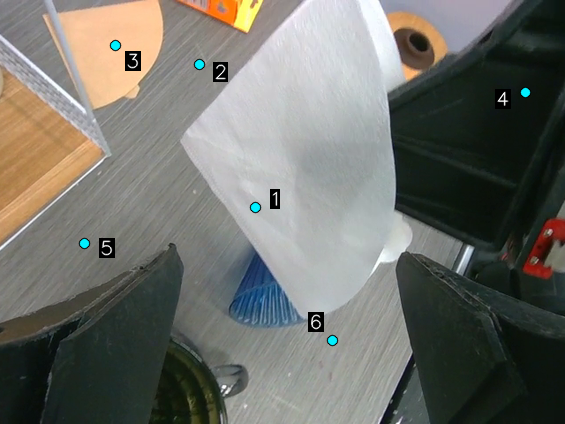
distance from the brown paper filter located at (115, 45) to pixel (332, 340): 386 mm
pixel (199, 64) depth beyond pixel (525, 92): 327 mm
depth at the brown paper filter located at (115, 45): 412 mm
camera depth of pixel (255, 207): 179 mm
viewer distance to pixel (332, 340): 390 mm
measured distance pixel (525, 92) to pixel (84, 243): 359 mm
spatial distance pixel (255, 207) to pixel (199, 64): 314 mm
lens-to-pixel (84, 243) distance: 355 mm
